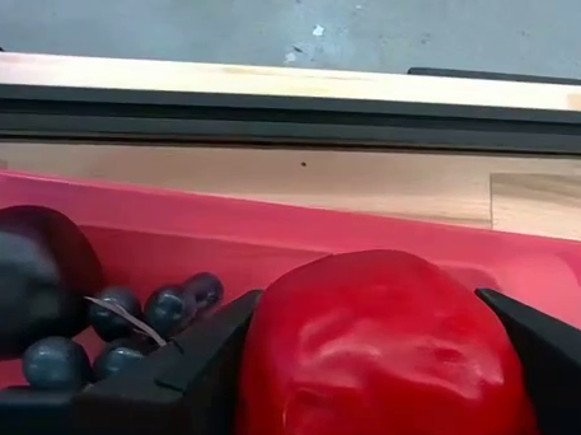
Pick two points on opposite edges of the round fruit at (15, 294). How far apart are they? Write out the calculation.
Real size ≈ 5.1 cm
Opposite edges: (15, 207), (15, 358)
Size in pixels = 358 - 207 = 151 px
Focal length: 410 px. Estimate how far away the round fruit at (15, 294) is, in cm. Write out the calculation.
Distance = focal length · real size / size in pixels = 410 · 5.1 / 151 = 13.8 cm
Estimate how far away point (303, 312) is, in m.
0.076
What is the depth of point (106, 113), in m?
0.180
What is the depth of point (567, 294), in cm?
17.1
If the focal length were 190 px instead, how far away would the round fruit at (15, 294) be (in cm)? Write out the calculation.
Distance = focal length · real size / size in pixels = 190 · 5.1 / 151 = 6.4 cm
